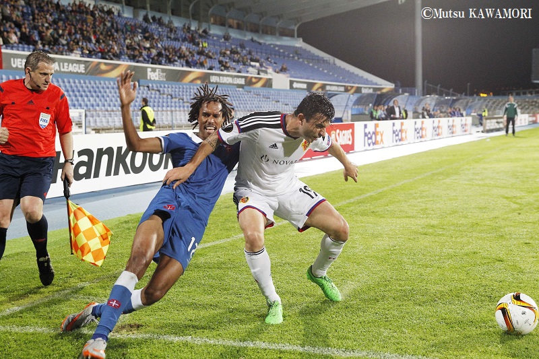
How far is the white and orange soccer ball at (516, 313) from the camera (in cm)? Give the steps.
Endpoints: (495, 313), (538, 313)
Actual span ≈ 29.6 cm
Apparent span = 538 - 495 = 43 px
Focal length ≈ 510 px
Distance = focal length * actual span / apparent span = 510 * 29.6 / 43 = 351.1 cm
